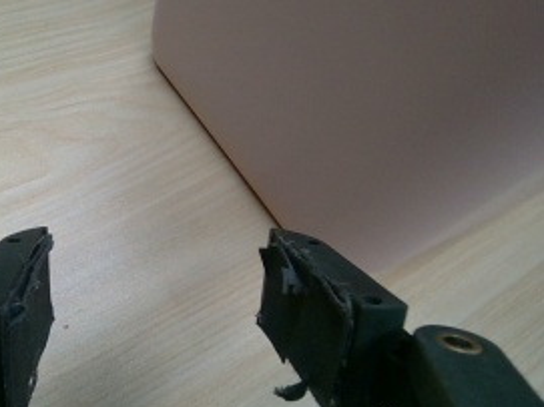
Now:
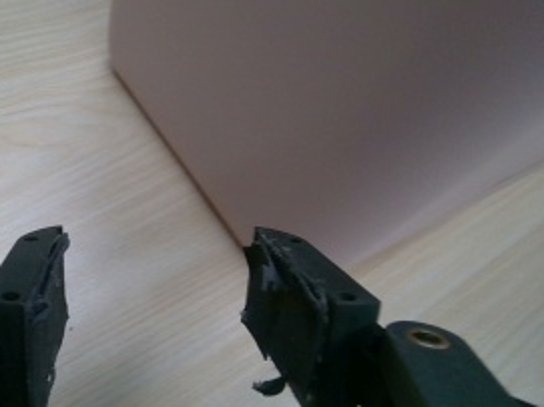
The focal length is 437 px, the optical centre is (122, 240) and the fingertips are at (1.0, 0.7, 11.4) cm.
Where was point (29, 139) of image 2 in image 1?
[75, 133]
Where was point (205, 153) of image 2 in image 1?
[254, 145]
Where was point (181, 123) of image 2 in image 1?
[229, 115]
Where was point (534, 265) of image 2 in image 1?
out of view
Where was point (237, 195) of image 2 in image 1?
[288, 187]
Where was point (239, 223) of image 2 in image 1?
[287, 218]
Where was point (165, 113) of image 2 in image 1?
[212, 106]
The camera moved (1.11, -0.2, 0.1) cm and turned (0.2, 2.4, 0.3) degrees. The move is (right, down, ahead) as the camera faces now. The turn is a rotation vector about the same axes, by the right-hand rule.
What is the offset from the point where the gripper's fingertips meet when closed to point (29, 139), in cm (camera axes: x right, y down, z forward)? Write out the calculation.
Same point in image 1: (75, 133)
Lens distortion: small
Corrected for the turn = (75, 133) rotated by (-0.2, -2.4, -0.3) degrees = (56, 134)
Parallax in x = 56 − 29 = 27 px
Pixels from centre = 56 − 122 = -66 px
Depth = (focal length × move right − pixels from centre × move ahead) ÷ parallax = (437 × 1.11 − (-66) × 0.1) ÷ 27 = (485.07 − (-6.6)) ÷ 27 = 491.67 ÷ 27 = 18.2 cm
Right of the camera = (x − centre x) × depth ÷ focal length = (29 − 122) × 18.2 ÷ 437 = -3.9 cm
Down from the camera = (y − centre y) × depth ÷ focal length = (139 − 240) × 18.2 ÷ 437 = -4.2 cm
From the fingertips = (right, down, depth) − fingertips = (-3.9, -4.2, 18.2) − (1.0, 0.7, 11.4) = (-4.9, -4.9, 6.8) cm
Is that point where the fingertips would close? no
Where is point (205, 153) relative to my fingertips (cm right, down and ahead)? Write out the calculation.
Same point in image 1: (254, 145)
Lens distortion: small
Corrected for the turn = (254, 145) rotated by (-0.2, -2.4, -0.3) degrees = (234, 147)
Parallax in x = 234 − 205 = 29 px
Pixels from centre = 234 − 122 = 112 px
Depth = (focal length × move right − pixels from centre × move ahead) ÷ parallax = (437 × 1.11 − 112 × 0.1) ÷ 29 = (485.07 − 11.2) ÷ 29 = 473.87 ÷ 29 = 16.3 cm
Right of the camera = (x − centre x) × depth ÷ focal length = (205 − 122) × 16.3 ÷ 437 = 3.1 cm
Down from the camera = (y − centre y) × depth ÷ focal length = (153 − 240) × 16.3 ÷ 437 = -3.2 cm
From the fingertips = (right, down, depth) − fingertips = (3.1, -3.2, 16.3) − (1.0, 0.7, 11.4) = (2.1, -3.9, 4.9) cm
Is that point where the fingertips would close? no
